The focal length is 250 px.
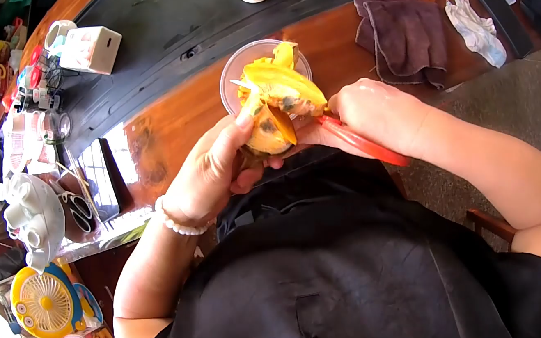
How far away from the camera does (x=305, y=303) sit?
0.181 metres

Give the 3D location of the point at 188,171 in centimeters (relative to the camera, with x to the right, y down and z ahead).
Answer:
(-7.5, 0.3, 22.2)

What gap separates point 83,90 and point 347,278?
2.035 feet

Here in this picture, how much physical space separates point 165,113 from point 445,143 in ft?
1.295

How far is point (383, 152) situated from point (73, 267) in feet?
2.842

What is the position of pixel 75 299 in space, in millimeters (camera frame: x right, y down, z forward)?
(-623, 422, 546)

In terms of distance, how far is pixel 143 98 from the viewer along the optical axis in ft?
1.343

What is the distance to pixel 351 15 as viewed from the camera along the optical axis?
0.321m

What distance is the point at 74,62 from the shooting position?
1.182ft

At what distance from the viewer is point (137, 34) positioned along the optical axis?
41.1 centimetres

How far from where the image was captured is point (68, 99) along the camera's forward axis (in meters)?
0.456

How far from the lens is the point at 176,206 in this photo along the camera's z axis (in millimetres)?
222

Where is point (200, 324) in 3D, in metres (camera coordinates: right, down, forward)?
(-0.066, 0.150, 0.204)

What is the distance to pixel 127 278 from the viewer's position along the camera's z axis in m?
0.250

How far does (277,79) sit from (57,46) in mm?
537

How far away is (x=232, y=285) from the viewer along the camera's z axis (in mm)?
224

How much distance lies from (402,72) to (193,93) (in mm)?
320
